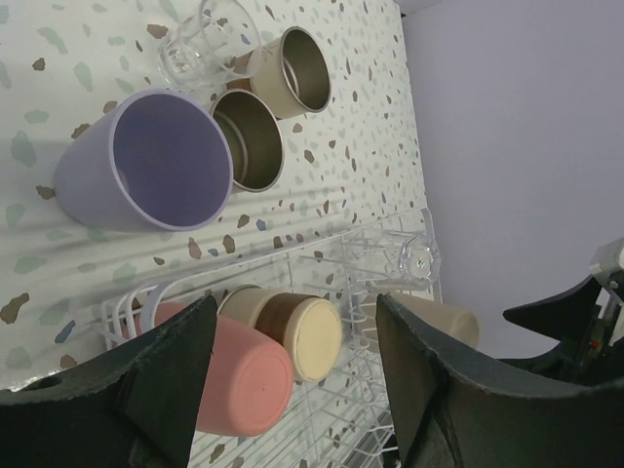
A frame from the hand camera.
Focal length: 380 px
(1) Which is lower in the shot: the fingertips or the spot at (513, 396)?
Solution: In the shot, the spot at (513, 396) appears lower than the fingertips.
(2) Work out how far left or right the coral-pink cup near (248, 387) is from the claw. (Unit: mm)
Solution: Maybe 30 mm left.
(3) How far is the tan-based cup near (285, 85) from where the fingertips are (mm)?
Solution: 241 mm in a straight line.
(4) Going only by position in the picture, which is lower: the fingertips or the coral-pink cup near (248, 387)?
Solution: The coral-pink cup near (248, 387) is lower in the picture.
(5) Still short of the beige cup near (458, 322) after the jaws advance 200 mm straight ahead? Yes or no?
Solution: No
